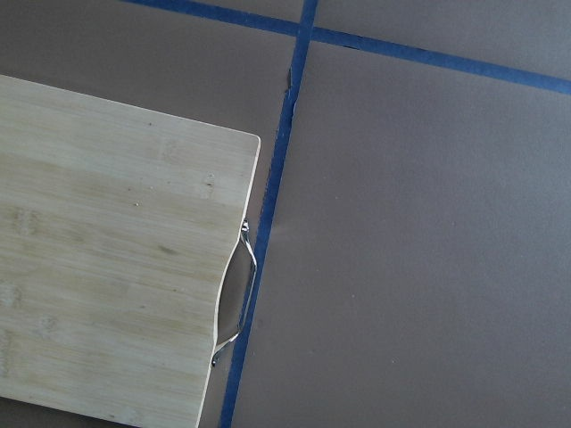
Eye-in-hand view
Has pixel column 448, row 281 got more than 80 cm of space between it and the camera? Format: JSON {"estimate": false}
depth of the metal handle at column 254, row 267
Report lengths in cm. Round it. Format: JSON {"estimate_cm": 32}
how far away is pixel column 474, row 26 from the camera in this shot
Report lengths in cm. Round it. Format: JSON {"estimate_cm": 31}
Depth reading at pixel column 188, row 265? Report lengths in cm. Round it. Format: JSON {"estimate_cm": 31}
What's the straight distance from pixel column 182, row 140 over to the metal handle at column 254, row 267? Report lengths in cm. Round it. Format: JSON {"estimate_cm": 11}
